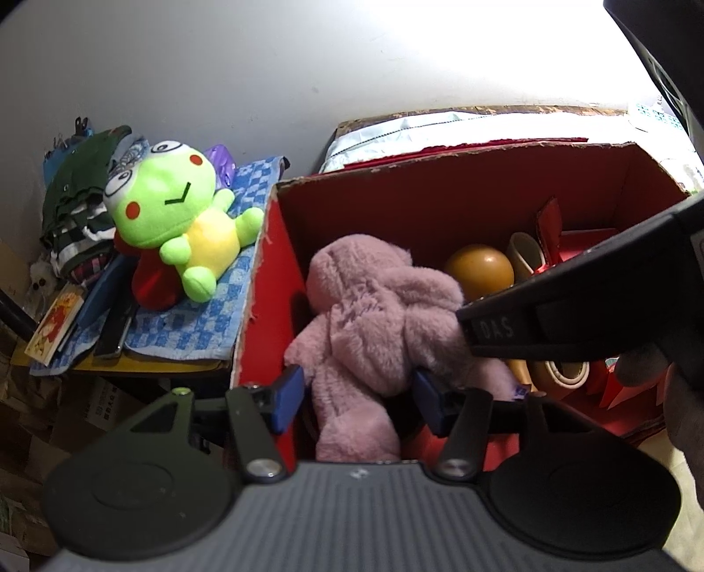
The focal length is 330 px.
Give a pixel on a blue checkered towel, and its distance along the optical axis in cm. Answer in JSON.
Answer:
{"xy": [185, 317], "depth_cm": 35.6}

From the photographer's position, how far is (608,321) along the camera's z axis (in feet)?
0.15

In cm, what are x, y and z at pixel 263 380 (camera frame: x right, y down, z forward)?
(-4.6, 4.1, 14.5)

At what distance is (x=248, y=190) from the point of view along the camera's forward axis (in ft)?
1.67

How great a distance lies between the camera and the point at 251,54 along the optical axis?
0.47m

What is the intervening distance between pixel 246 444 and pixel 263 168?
0.56 meters

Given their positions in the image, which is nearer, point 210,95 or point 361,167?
point 361,167

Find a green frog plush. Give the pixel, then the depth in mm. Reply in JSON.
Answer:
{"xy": [176, 220], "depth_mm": 312}

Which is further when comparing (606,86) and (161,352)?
(606,86)

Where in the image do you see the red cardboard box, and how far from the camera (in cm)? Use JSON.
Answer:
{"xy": [440, 194], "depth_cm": 21.9}

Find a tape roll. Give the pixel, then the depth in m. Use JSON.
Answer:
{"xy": [563, 374], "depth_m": 0.189}

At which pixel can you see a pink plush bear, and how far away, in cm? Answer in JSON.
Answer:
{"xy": [374, 326], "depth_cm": 15.9}

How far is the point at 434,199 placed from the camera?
222 millimetres

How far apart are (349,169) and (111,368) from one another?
16.11 inches

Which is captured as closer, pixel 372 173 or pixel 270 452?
pixel 270 452

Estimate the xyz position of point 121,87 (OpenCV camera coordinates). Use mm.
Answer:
(-531, -451, 462)

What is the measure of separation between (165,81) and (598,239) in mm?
769

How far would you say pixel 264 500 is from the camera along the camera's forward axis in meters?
0.05

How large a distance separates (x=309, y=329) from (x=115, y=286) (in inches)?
16.93

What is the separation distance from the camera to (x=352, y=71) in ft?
1.66

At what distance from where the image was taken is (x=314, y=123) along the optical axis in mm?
592

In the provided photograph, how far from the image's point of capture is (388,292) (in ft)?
0.57
